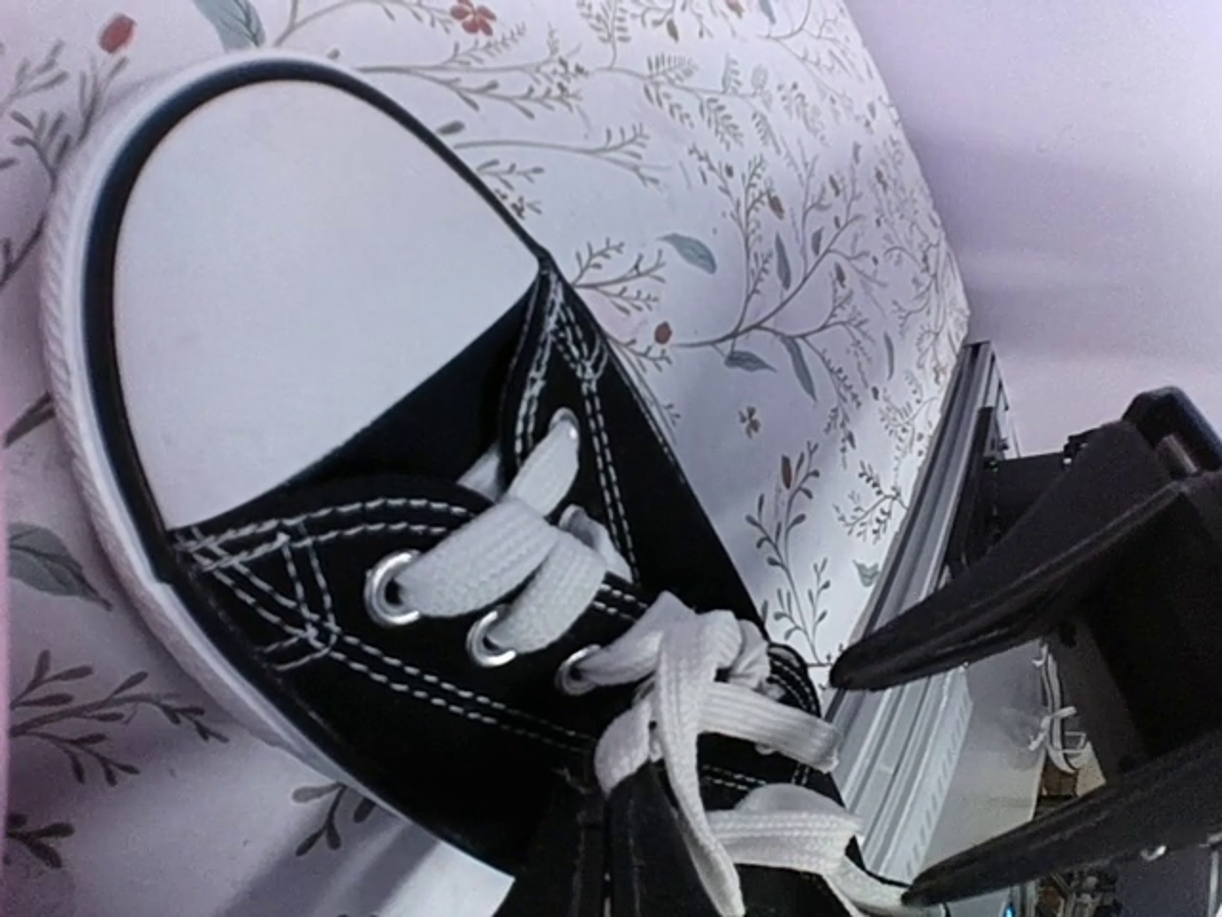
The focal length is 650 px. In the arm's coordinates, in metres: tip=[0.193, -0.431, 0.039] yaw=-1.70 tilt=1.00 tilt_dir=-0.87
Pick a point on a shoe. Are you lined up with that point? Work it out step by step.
Shoe: pixel (388, 495)
Going straight down, the gripper lands at: (607, 779)
Gap right in the image ≈ -0.041 m
Gap up in the image ≈ 0.040 m
Image right, in the arm's axes = (cos(yaw), sin(yaw)) = (cos(-1.70), sin(-1.70)) = (-0.129, -0.992)
Image up, in the arm's axes = (-sin(yaw), cos(yaw)) = (0.992, -0.129)
Move = gap right * image right + gap up * image up = -0.041 * (-0.129, -0.992) + 0.040 * (0.992, -0.129) = (0.045, 0.036) m
Target = tip + move = (0.193, -0.431) + (0.045, 0.036) = (0.238, -0.395) m
Distance to move = sqrt(0.045^2 + 0.036^2) = 0.058 m
Lined up (within 0.02 m)? 0.058 >= 0.02, so no
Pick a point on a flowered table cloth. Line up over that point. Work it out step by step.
Flowered table cloth: pixel (707, 157)
Going straight down, the gripper lands at: (607, 779)
Gap right in the image ≈ 0.079 m
Gap up in the image ≈ 0.173 m
Image right, in the arm's axes = (cos(yaw), sin(yaw)) = (cos(-1.70), sin(-1.70)) = (-0.129, -0.992)
Image up, in the arm's axes = (-sin(yaw), cos(yaw)) = (0.992, -0.129)
Move = gap right * image right + gap up * image up = 0.079 * (-0.129, -0.992) + 0.173 * (0.992, -0.129) = (0.161, -0.101) m
Target = tip + move = (0.193, -0.431) + (0.161, -0.101) = (0.354, -0.532) m
Distance to move = sqrt(0.161^2 + (-0.101)^2) = 0.190 m
Lined up already (within 0.02 m)? 0.190 >= 0.02, so no
